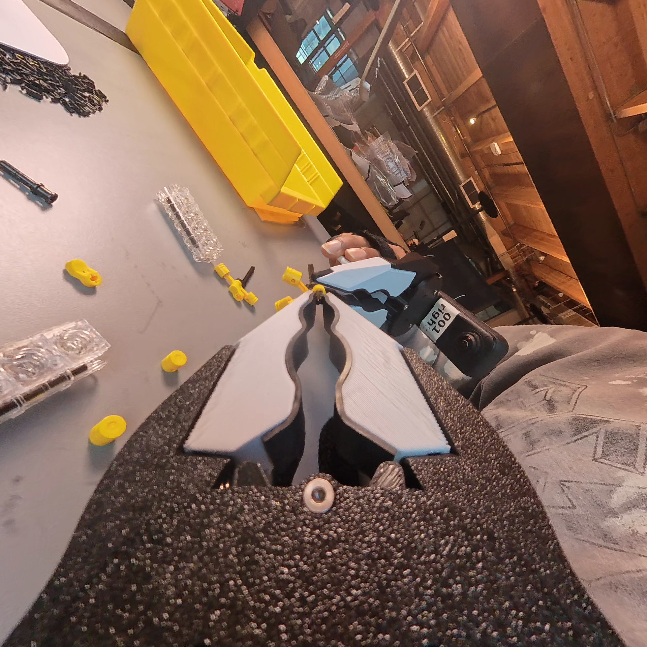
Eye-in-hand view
Work out how far pixel (16, 567) is from the camera's viewpoint. Answer in m. A rough figure will do. Answer in JSON. -> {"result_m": 0.08}
Estimate the camera's range to pixel (307, 249). Answer in m. A rough figure will do. Answer in JSON. -> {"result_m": 0.48}
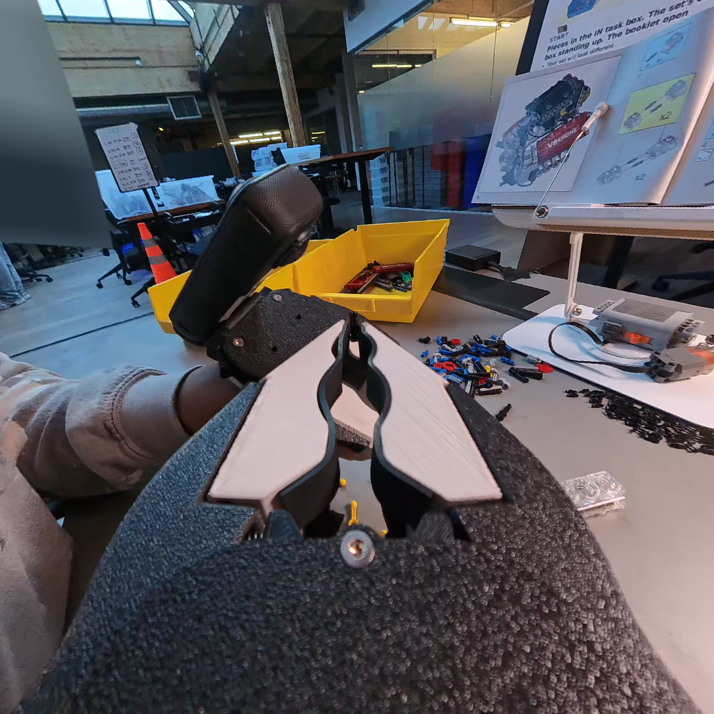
Work out how far pixel (493, 107) is from the camera's viewpoint. Answer in m. A rough figure will do. Answer in JSON. -> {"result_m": 3.72}
Estimate the camera's range to pixel (671, 122). Answer in m. A rough figure will do. Answer in JSON. -> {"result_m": 0.24}
